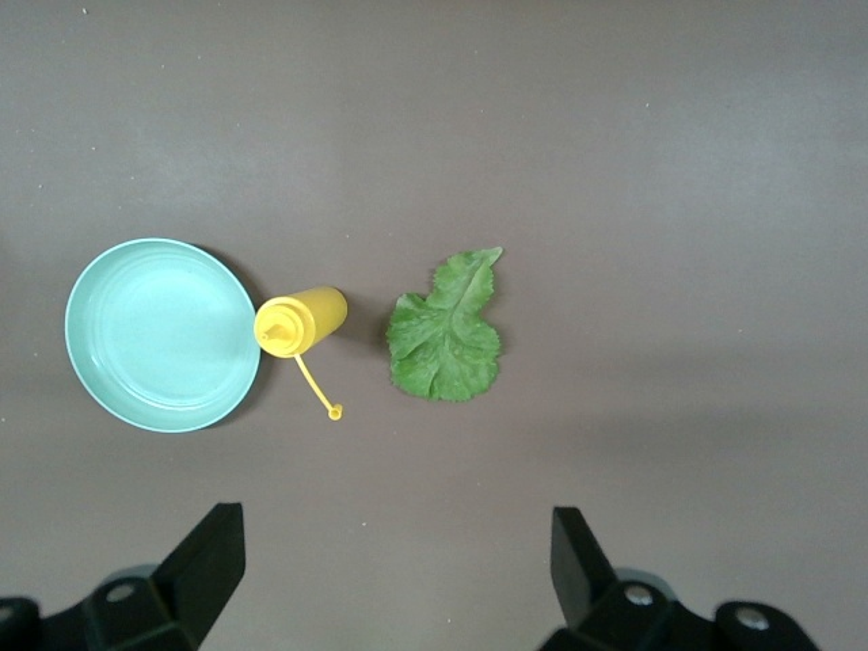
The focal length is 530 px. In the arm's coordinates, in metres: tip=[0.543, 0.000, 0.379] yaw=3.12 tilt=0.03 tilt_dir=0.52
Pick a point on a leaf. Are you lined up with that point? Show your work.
Leaf: pixel (444, 349)
Where the gripper would land: (434, 337)
Offset right in the picture: about 0.010 m
Offset up in the picture: about -0.013 m
Picture right, in the arm's axes = (cos(yaw), sin(yaw)) = (cos(3.12), sin(3.12)) = (-1.000, 0.022)
Picture up, in the arm's axes = (-sin(yaw), cos(yaw)) = (-0.022, -1.000)
Move = offset right * picture right + offset up * picture up = 0.010 * (-1.000, 0.022) + (-0.013) * (-0.022, -1.000) = (-0.010, 0.013) m
Goal = tip + move = (0.543, 0.000) + (-0.010, 0.013) = (0.533, 0.013) m
Distance to move = sqrt((-0.010)^2 + 0.013^2) = 0.016 m
Lined up (within 0.02 m)? 0.016 < 0.02, so yes
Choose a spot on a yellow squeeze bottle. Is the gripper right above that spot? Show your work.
Yellow squeeze bottle: pixel (293, 322)
Where the gripper would land: (434, 337)
Offset right in the picture: about -0.100 m
Offset up in the picture: about 0.034 m
Picture right, in the arm's axes = (cos(yaw), sin(yaw)) = (cos(3.12), sin(3.12)) = (-1.000, 0.022)
Picture up, in the arm's axes = (-sin(yaw), cos(yaw)) = (-0.022, -1.000)
Move = offset right * picture right + offset up * picture up = -0.100 * (-1.000, 0.022) + 0.034 * (-0.022, -1.000) = (0.099, -0.036) m
Goal = tip + move = (0.543, 0.000) + (0.099, -0.036) = (0.642, -0.036) m
Distance to move = sqrt(0.099^2 + (-0.036)^2) = 0.105 m
Lined up (within 0.02 m)? 0.105 >= 0.02, so no
